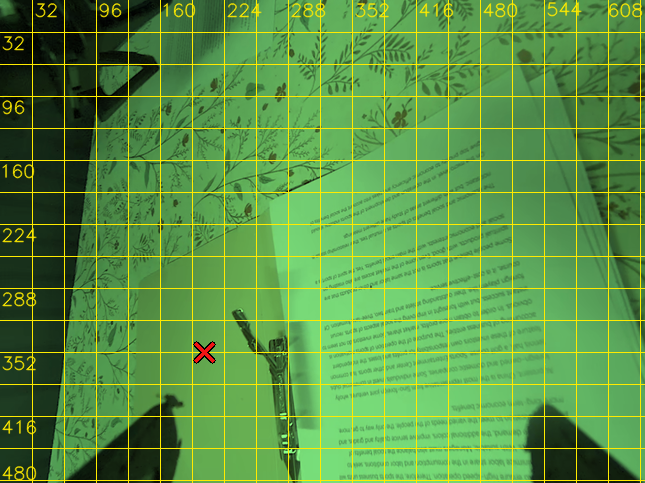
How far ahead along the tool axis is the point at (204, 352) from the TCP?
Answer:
20.2 centimeters more.
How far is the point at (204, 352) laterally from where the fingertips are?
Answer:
14.6 centimeters left or so.
